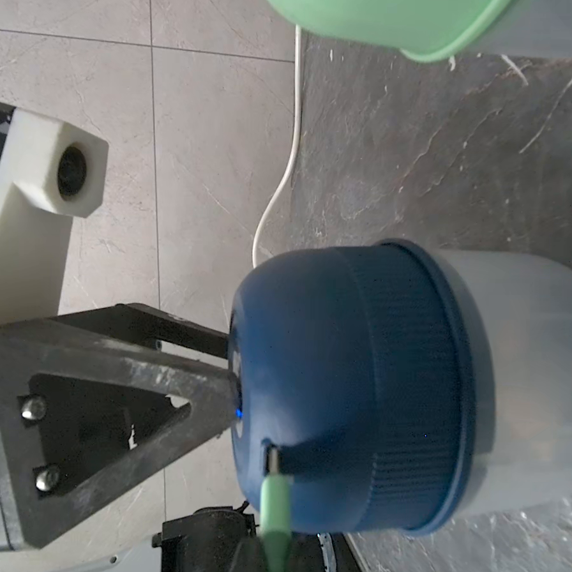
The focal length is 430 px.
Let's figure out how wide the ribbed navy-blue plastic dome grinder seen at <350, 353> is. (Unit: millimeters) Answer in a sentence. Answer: The width of the ribbed navy-blue plastic dome grinder seen at <350, 353> is 62 millimeters.
